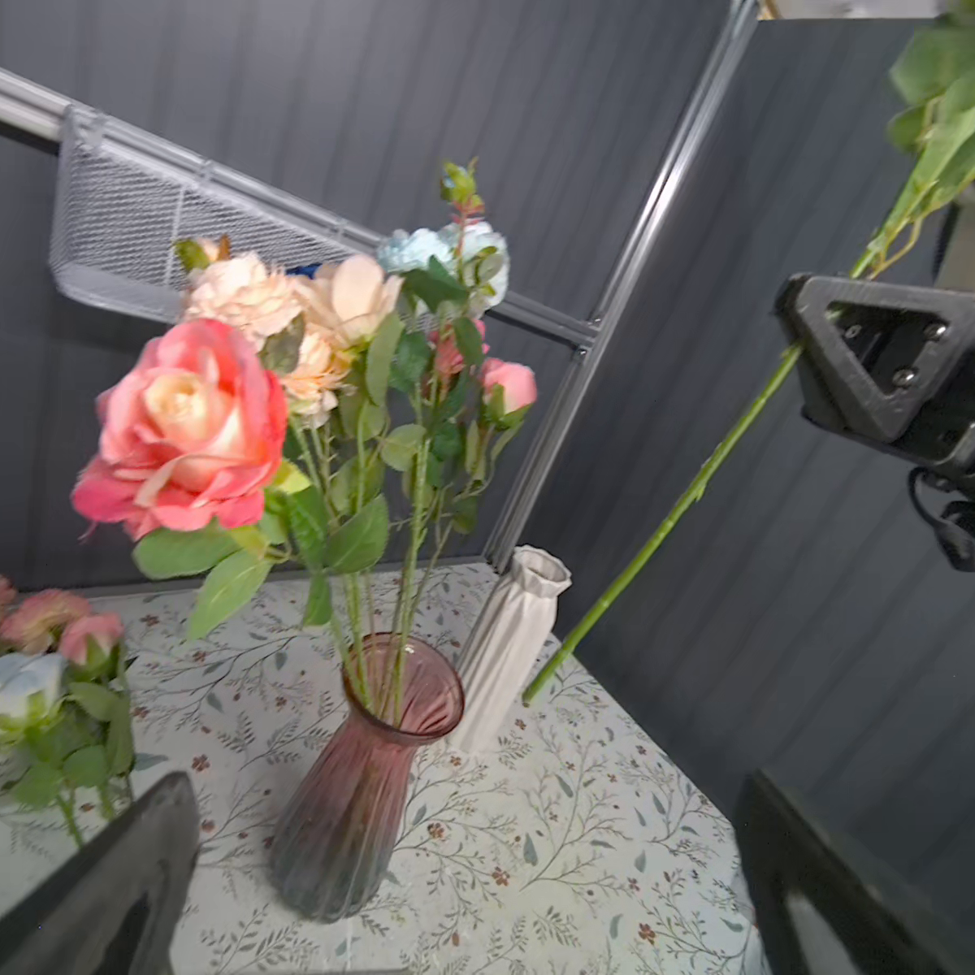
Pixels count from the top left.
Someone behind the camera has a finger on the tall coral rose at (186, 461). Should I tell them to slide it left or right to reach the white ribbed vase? right
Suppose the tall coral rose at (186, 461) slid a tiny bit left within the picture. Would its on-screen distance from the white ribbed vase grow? yes
